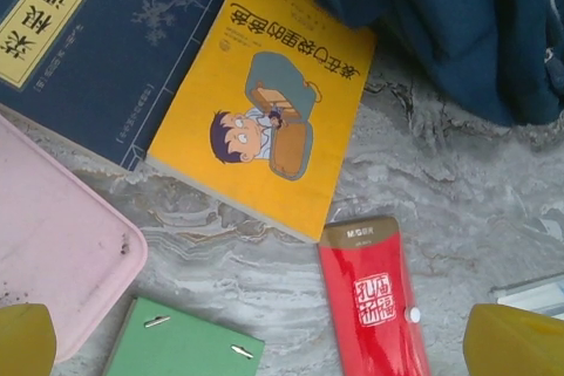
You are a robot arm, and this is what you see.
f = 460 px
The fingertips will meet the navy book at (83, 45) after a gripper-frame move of 12 centimeters left, 1 centimeter up and 24 centimeters forward.
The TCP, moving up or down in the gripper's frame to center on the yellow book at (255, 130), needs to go 6 centimeters down.
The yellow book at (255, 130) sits 26 centimeters from the gripper's fingertips.
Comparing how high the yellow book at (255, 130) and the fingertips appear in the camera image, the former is higher.
